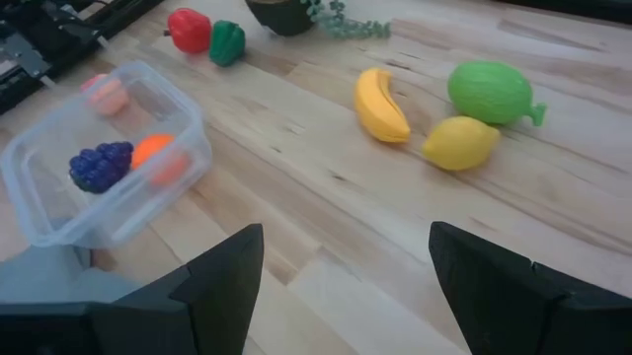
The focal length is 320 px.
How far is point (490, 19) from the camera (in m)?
0.366
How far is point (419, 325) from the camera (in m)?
0.217
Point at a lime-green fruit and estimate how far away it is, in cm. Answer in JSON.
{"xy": [490, 93], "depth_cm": 26.2}
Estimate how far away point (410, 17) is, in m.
0.400
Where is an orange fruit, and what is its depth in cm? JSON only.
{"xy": [165, 176], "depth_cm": 28.6}
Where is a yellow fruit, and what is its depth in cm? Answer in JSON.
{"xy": [382, 118], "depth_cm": 28.6}
